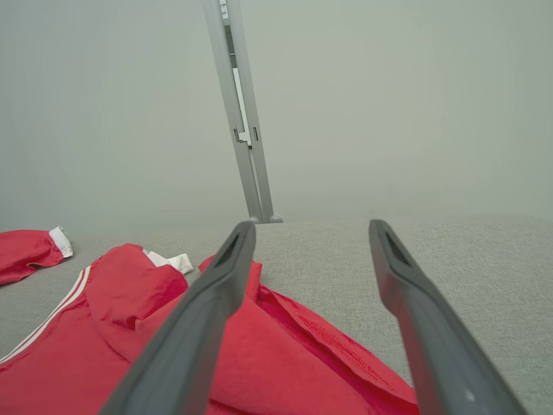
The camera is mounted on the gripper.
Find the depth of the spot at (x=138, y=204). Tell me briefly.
Close to 0.902 metres.
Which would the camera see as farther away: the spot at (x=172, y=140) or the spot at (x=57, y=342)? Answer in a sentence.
My answer is the spot at (x=172, y=140).
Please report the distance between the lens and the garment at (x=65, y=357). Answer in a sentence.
Its depth is about 0.289 metres.
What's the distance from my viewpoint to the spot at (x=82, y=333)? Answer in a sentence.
I'd estimate 0.313 metres.
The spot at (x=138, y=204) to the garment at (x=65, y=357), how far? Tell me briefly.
Close to 0.667 metres.
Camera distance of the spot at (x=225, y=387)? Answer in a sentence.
It's about 0.211 metres away.
